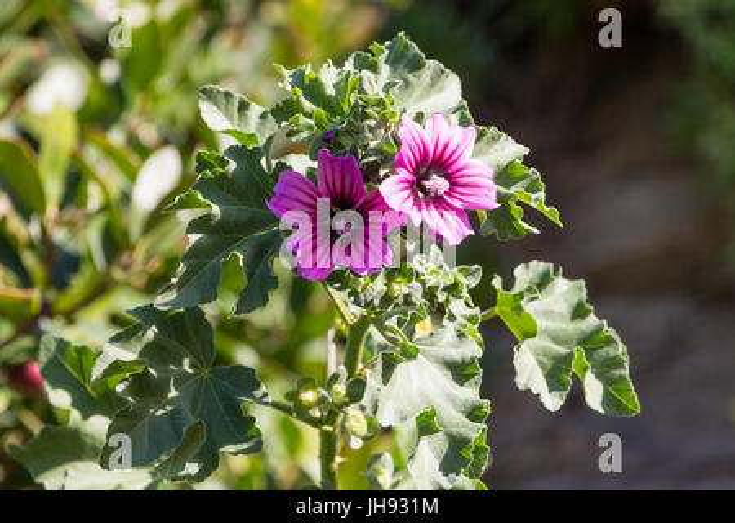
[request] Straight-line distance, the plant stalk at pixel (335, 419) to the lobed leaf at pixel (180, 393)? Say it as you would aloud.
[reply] Six centimetres.
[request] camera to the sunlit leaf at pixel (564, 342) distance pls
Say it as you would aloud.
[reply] Forty-seven centimetres.
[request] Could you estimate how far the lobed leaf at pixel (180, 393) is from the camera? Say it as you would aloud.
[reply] Forty-five centimetres.
